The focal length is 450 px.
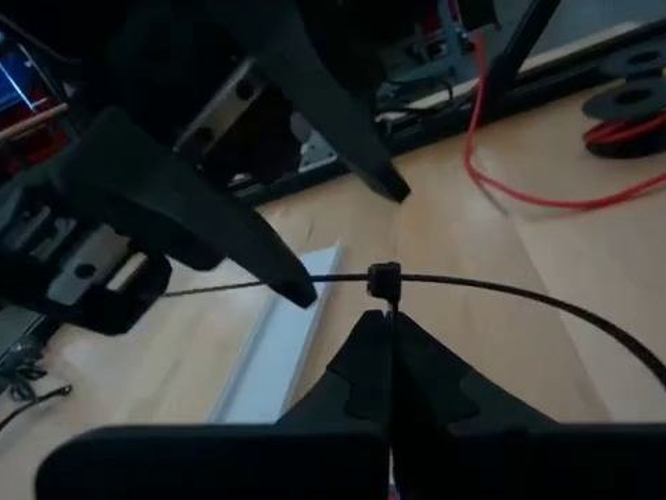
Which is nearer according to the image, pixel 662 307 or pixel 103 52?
pixel 103 52

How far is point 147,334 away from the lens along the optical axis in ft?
1.328

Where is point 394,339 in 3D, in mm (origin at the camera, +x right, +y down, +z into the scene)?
(12, 18, 88)

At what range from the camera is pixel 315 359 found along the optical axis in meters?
0.284

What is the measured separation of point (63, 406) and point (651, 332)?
1.334 ft

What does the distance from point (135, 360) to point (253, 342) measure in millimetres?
122

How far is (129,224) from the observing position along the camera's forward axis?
14.0cm

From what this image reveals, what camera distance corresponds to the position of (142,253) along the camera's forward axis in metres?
0.170

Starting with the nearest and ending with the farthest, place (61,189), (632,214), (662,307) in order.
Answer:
(61,189) < (662,307) < (632,214)

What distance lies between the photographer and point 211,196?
4.49 inches

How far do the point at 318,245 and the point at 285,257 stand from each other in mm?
298

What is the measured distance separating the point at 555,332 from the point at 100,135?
0.710 ft

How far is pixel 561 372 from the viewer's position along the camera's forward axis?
20.4cm

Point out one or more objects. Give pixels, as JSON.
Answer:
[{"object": "black zip tie", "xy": [559, 302]}]

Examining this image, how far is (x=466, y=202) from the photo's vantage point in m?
0.365

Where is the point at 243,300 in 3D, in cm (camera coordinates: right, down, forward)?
(-7.5, 4.3, 38.3)

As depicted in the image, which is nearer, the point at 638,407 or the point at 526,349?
the point at 638,407

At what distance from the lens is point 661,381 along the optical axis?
0.181 m
